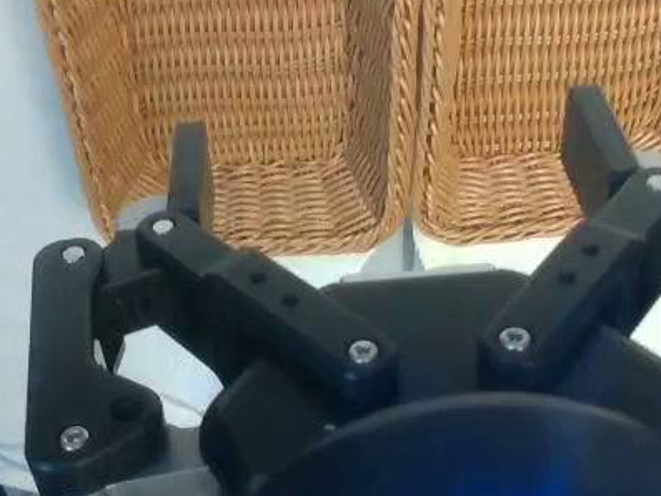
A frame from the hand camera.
camera-to-spot at pixel (49, 42) distance - 53.8 centimetres
the spot at pixel (506, 125) / the spot at pixel (660, 342) distance - 27.1 centimetres
the spot at pixel (233, 200) range from camera - 66.6 centimetres
viewer distance to the spot at pixel (506, 125) - 65.7 centimetres
viewer distance to the spot at pixel (560, 210) - 65.8 centimetres
the spot at pixel (225, 82) depth from viewpoint - 62.7 centimetres
the spot at pixel (193, 373) depth (from camera) - 83.0 centimetres
